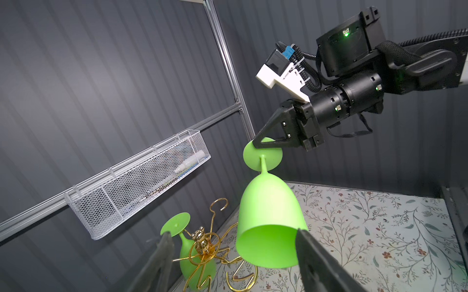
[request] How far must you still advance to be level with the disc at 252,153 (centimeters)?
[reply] Approximately 21.2cm
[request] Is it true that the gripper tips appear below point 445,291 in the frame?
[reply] No
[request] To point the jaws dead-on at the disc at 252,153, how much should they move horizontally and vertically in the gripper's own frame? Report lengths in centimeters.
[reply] 3.9cm to the right and 6.4cm down
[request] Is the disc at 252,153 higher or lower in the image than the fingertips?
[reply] Higher
